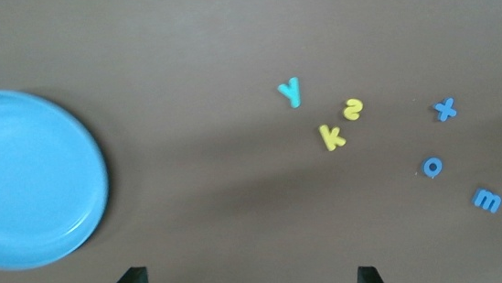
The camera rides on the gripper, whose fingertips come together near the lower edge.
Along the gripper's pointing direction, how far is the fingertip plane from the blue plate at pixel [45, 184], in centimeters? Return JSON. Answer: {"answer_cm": 23.4}
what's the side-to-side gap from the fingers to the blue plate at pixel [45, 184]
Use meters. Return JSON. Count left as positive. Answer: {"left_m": 0.252}
